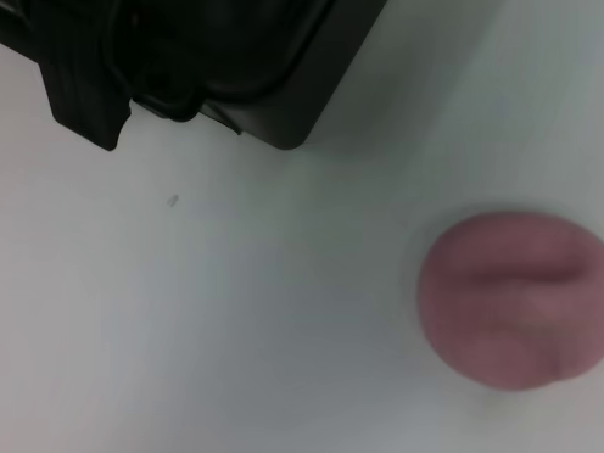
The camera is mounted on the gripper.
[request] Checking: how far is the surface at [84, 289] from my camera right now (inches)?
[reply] about 12.1 inches
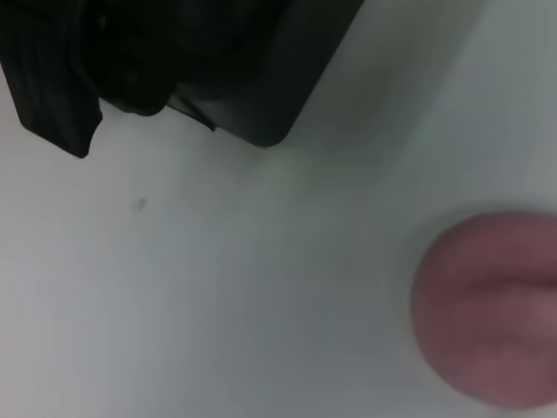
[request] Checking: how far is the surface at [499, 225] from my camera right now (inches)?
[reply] about 11.0 inches
